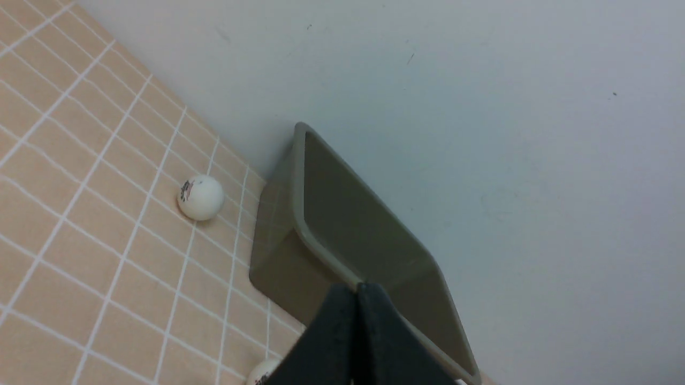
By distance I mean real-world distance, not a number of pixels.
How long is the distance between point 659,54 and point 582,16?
11.3cm

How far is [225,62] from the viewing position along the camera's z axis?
540 millimetres

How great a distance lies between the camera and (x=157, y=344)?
326 mm

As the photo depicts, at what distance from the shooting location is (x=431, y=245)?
70.5 cm

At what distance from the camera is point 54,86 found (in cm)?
38.7

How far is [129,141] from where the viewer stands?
427mm

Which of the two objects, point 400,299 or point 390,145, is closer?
point 390,145

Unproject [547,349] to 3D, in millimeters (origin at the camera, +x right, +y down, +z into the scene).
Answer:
(355, 265, 851)

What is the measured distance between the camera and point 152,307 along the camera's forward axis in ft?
1.121

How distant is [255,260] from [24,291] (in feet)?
0.682

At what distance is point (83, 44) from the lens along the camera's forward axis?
1.484 feet

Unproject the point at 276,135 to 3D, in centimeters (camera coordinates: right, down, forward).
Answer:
(-8.4, -7.7, 59.2)

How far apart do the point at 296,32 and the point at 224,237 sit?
0.236 m

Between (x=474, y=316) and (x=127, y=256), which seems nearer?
(x=127, y=256)

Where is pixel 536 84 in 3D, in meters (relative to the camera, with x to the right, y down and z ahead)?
(0.228, -0.135, 0.577)

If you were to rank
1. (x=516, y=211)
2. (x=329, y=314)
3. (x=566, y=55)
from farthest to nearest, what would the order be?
1. (x=516, y=211)
2. (x=566, y=55)
3. (x=329, y=314)

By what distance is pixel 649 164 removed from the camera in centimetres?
65.1

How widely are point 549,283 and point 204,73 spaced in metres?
0.594

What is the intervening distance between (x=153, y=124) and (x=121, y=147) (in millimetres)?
68

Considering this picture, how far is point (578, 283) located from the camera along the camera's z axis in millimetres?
767

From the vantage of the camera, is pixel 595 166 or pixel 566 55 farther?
pixel 595 166

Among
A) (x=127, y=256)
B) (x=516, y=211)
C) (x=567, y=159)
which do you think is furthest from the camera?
(x=516, y=211)

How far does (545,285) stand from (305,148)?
45.3cm
